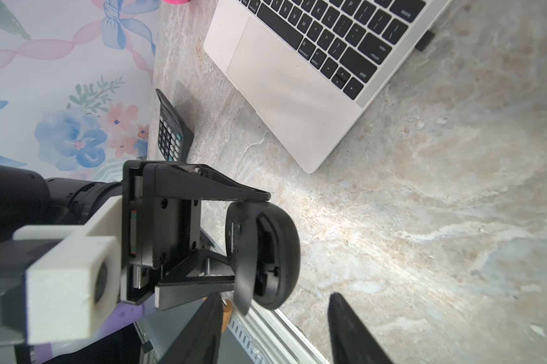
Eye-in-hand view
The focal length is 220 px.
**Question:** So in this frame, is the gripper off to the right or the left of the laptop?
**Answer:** left

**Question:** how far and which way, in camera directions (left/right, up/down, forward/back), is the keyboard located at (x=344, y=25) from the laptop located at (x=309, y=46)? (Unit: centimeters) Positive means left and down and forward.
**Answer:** [-3.4, -0.4, -2.8]

